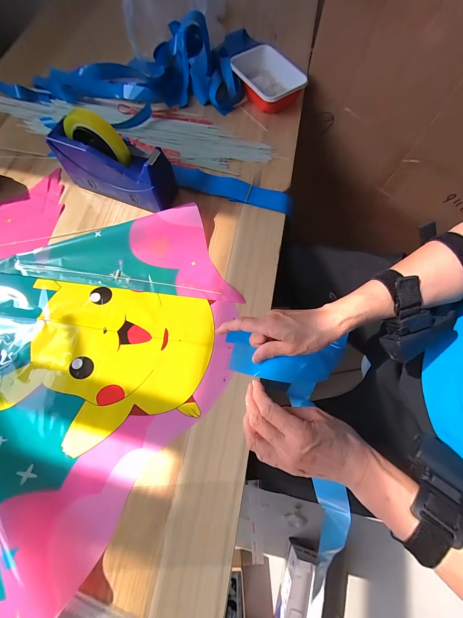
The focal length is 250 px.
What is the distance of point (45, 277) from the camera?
1.398 ft

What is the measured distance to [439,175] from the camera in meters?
0.536

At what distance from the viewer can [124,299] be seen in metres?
0.415

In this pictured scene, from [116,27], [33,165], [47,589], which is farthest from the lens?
[116,27]

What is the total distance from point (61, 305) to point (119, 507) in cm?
31.3

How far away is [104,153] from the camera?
1.369 ft

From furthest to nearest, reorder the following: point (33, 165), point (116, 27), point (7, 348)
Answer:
1. point (116, 27)
2. point (33, 165)
3. point (7, 348)

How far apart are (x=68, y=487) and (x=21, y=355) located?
0.208 metres

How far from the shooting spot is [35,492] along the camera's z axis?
317mm

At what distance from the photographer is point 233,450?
0.352m

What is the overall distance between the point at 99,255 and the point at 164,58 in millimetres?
561

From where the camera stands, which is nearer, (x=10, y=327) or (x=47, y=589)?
(x=47, y=589)

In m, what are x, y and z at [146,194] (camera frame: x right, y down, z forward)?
(-0.150, -0.201, 0.435)

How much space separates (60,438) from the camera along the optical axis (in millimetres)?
351

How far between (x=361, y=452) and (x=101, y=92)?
870 millimetres

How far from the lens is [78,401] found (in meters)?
0.365

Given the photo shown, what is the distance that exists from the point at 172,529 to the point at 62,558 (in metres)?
0.133

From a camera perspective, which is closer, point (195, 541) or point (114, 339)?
point (195, 541)

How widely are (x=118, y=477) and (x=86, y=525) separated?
6.0 cm

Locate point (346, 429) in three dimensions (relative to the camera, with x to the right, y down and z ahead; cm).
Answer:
(12.0, 12.6, 25.7)

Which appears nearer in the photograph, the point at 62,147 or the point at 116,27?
the point at 62,147

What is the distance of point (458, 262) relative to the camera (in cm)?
25.4

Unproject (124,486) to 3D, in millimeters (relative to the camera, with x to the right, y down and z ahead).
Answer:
(-145, 239, 332)
